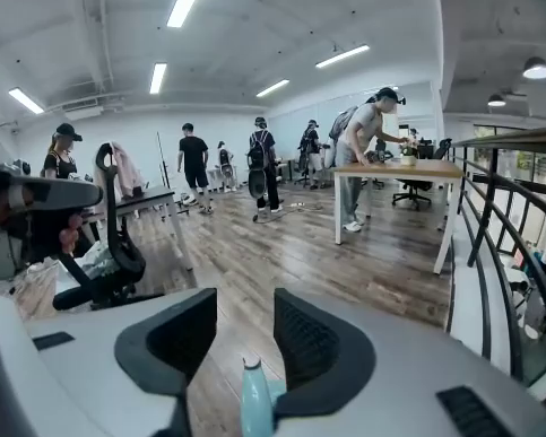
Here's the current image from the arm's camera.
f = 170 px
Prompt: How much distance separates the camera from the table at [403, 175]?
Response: 1.07 m.

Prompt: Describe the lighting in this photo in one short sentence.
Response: The room is brightly lit by long ceiling lights, with some daylight at the right.

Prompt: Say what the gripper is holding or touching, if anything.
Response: Nothing clearly held

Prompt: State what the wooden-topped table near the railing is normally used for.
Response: Working or putting things on

